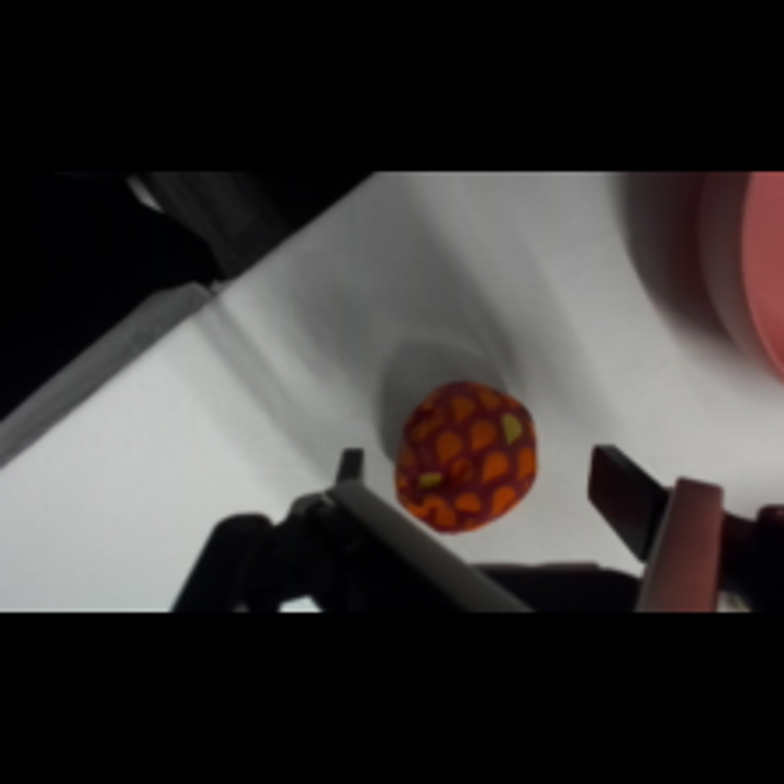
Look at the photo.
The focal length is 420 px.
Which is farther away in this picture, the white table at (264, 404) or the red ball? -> the white table
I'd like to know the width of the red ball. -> about 5.6 cm
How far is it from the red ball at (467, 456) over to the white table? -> about 11.2 cm
